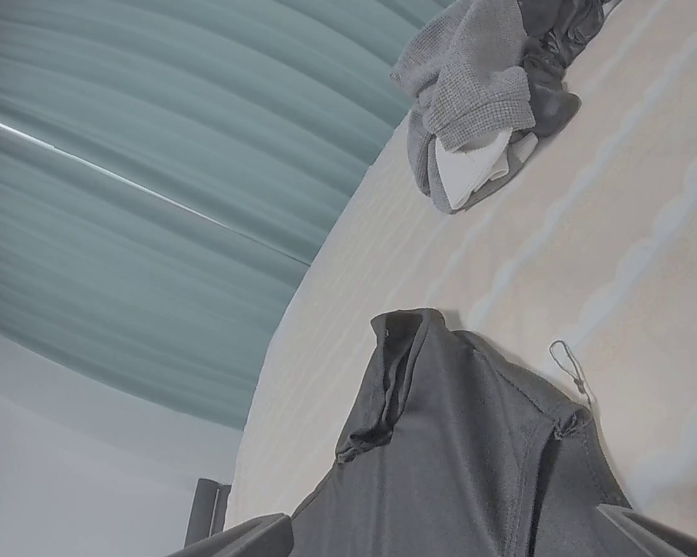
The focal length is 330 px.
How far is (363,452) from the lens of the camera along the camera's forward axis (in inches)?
10.58

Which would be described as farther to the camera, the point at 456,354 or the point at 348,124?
the point at 348,124

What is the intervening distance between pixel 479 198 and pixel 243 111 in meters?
1.424

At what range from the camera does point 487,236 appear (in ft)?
0.843

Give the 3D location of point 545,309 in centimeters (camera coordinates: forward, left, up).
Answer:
(16.2, -11.0, -1.4)

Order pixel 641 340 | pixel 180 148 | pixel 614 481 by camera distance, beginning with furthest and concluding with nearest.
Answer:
pixel 180 148 → pixel 641 340 → pixel 614 481

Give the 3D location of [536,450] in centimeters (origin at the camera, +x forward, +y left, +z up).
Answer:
(11.3, -8.0, -7.3)

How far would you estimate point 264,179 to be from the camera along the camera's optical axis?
1552 mm

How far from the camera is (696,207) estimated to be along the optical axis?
0.099m

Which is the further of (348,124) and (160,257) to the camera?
(160,257)

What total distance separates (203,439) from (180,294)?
46.03 inches

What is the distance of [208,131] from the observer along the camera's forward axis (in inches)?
56.95

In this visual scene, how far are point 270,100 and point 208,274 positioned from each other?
896 mm

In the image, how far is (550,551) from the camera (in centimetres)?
8.6

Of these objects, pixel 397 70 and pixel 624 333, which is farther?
pixel 397 70

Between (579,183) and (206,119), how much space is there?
5.245ft

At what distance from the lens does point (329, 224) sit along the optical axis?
1649 mm

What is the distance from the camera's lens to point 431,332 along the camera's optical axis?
22.5 centimetres

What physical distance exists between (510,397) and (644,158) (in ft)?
0.526

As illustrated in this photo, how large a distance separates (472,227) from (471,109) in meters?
0.102

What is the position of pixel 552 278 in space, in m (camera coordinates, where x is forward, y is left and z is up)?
(0.168, -0.117, 0.004)

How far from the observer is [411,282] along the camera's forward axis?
35.8 cm

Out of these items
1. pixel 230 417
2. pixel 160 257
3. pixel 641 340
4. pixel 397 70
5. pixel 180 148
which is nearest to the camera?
pixel 641 340
